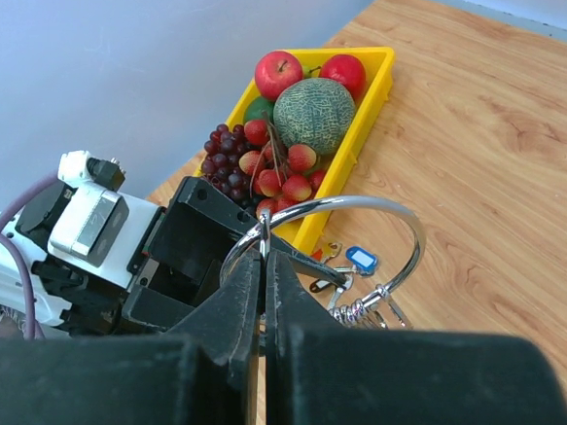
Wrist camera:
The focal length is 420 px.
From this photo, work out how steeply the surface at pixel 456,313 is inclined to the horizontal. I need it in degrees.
0
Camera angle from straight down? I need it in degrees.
40
